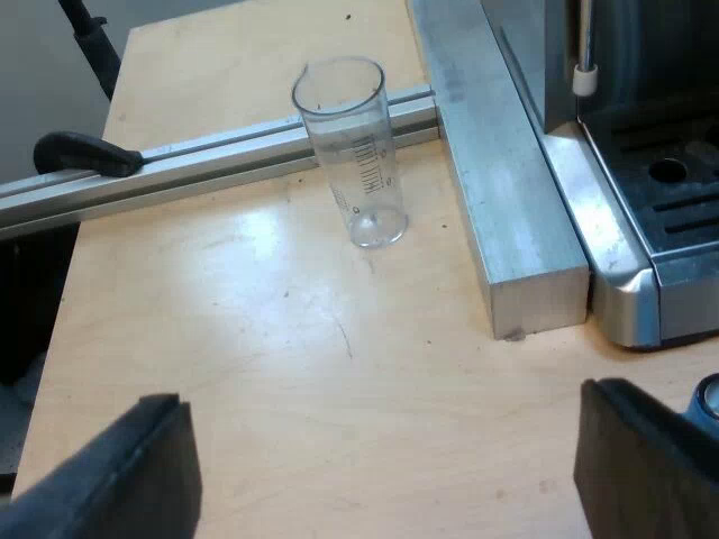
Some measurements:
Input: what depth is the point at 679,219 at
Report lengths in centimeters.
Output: 34.2
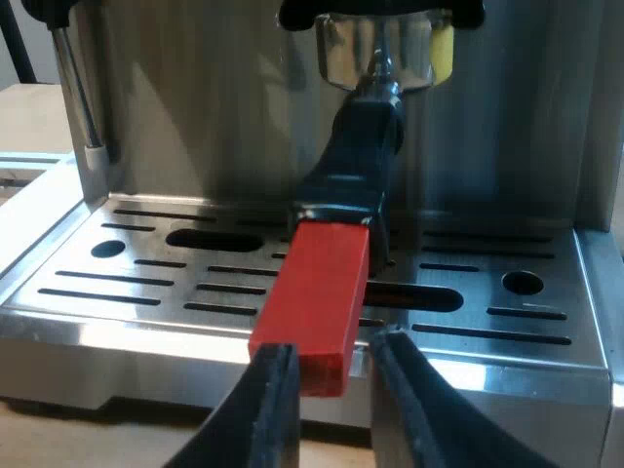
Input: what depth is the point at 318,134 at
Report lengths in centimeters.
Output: 33.4
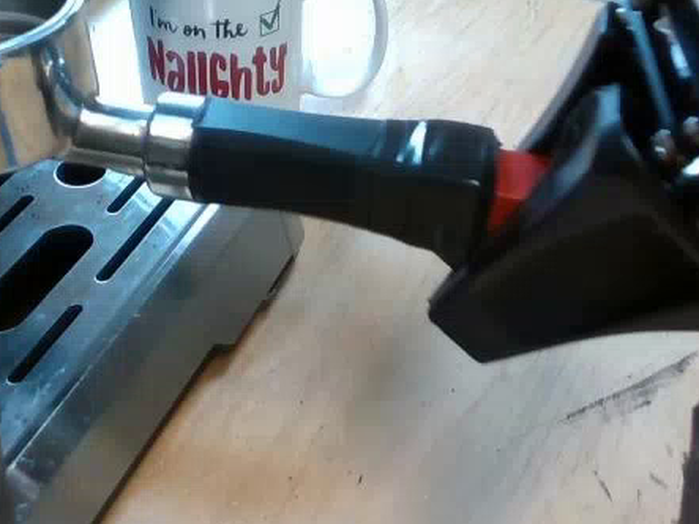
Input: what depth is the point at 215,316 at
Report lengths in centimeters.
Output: 34.4
